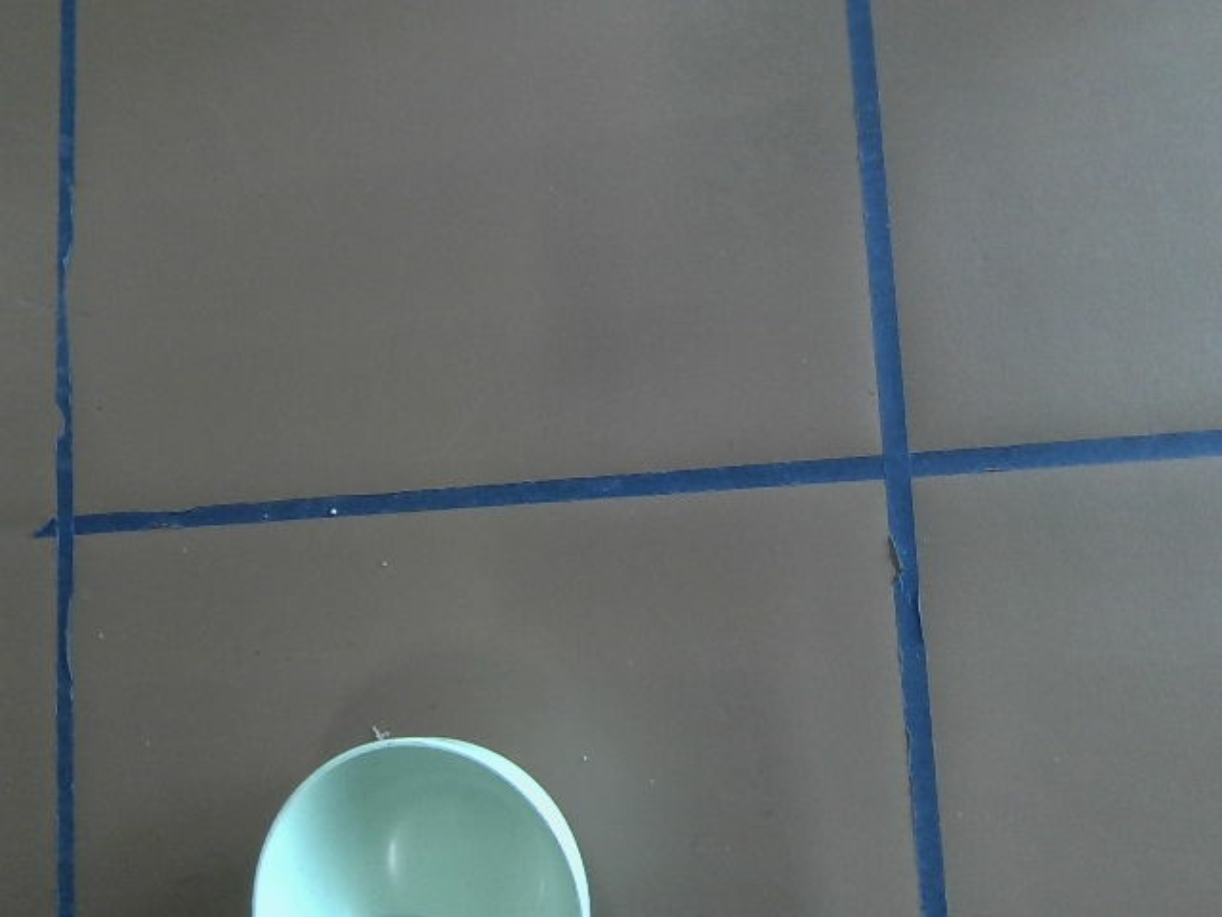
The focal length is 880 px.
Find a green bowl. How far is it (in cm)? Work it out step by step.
Location: (405, 826)
Edges: (272, 827), (568, 827)
Size in pixels = 568 − 272 = 296 px
Physical size ≈ 11.8 cm
Depth = focal length × physical size / size in pixels = 880 × 11.8 / 296 = 35.1 cm
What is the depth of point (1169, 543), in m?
0.34
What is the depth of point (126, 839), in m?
0.42
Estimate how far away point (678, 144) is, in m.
0.39
